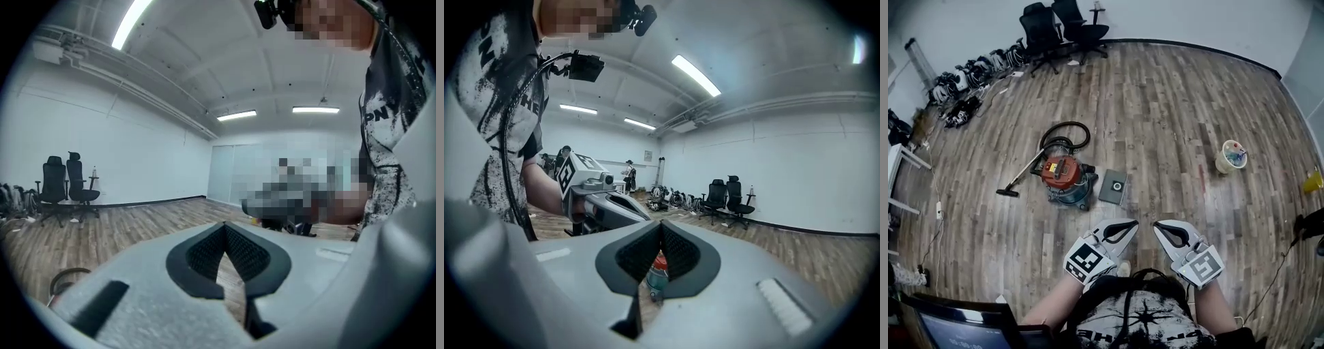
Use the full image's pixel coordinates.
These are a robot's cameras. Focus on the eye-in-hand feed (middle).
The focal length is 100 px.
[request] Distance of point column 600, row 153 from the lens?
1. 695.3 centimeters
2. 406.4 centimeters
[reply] 2
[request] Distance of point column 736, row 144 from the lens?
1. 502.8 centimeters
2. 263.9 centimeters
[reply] 2
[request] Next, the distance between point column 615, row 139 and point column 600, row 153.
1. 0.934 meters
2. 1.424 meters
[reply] 1
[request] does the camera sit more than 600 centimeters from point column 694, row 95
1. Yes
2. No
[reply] 2
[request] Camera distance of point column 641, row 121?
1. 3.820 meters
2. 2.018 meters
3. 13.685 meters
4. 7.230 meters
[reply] 1
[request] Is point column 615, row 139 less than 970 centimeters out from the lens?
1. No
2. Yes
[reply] 2
